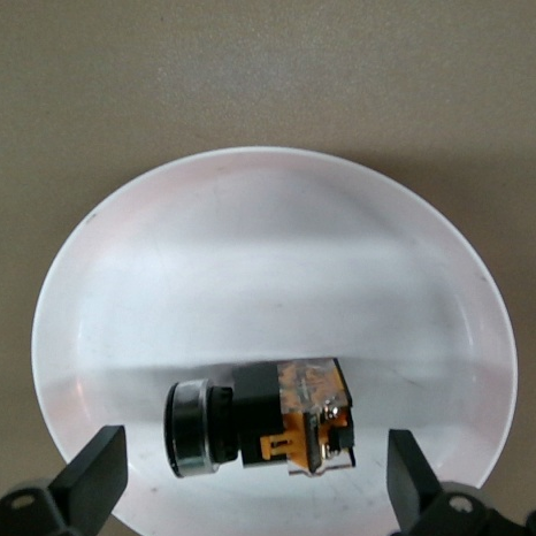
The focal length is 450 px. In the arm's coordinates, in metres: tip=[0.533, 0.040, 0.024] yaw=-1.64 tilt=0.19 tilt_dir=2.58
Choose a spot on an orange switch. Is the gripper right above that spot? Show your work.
Orange switch: pixel (261, 429)
Going straight down, the gripper lands at: (261, 439)
Error right in the image ≈ 0.001 m
Error up in the image ≈ 0.009 m
Image right, in the arm's axes = (cos(yaw), sin(yaw)) = (cos(-1.64), sin(-1.64)) = (-0.069, -0.998)
Image up, in the arm's axes = (-sin(yaw), cos(yaw)) = (0.998, -0.069)
Move = error right × image right + error up × image up = 0.001 × (-0.069, -0.998) + 0.009 × (0.998, -0.069) = (0.009, -0.002) m
New position = tip + move = (0.533, 0.040) + (0.009, -0.002) = (0.542, 0.038) m
Length of the move = √(0.009² + (-0.002)²) = 0.009 m
Lined up (within 0.02 m)? 0.009 < 0.02, so yes
